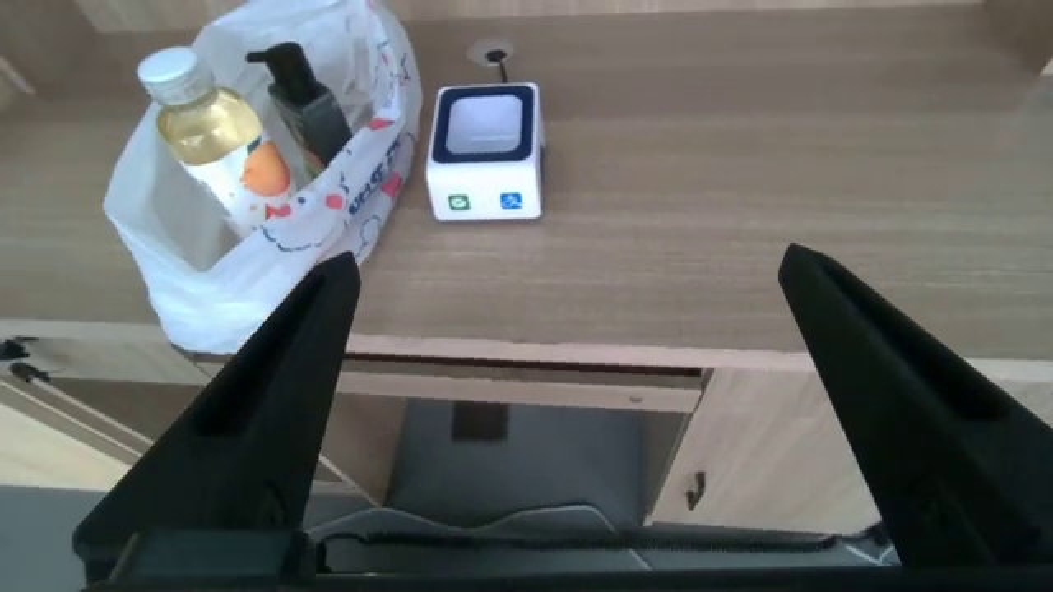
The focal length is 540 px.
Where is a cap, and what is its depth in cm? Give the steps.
Pixel: (176, 79)
Edges: (147, 90), (202, 62)
Size in the image = sqrt((202 - 147)^2 + (90 - 62)^2) = 62 px
Real size ≈ 3.8 cm
Depth = focal length * real size / size in the image = 540 * 3.8 / 62 = 33.1 cm
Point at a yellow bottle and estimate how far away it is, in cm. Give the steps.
Pixel: (209, 129)
Edges: (183, 164), (252, 108)
Size in the image = sqrt((252 - 183)^2 + (164 - 108)^2) = 89 px
Real size ≈ 6.0 cm
Depth = focal length * real size / size in the image = 540 * 6.0 / 89 = 36.4 cm
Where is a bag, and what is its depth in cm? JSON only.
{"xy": [221, 280], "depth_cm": 34.4}
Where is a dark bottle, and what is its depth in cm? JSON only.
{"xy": [308, 107], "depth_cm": 44.0}
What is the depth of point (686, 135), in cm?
52.6
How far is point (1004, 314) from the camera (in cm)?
39.2
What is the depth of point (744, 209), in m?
0.466
